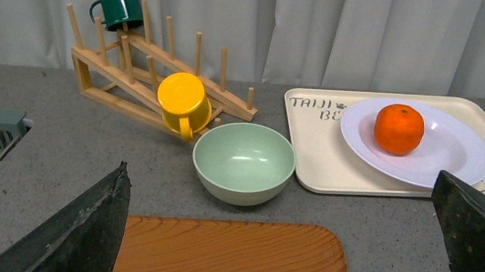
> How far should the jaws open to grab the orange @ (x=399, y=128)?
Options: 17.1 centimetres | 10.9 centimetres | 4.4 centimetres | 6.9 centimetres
6.9 centimetres
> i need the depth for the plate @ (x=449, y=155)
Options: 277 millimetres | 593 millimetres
593 millimetres
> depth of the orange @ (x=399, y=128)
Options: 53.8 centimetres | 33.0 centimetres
53.8 centimetres
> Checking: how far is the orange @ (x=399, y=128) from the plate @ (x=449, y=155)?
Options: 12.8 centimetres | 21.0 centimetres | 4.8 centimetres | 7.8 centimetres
12.8 centimetres
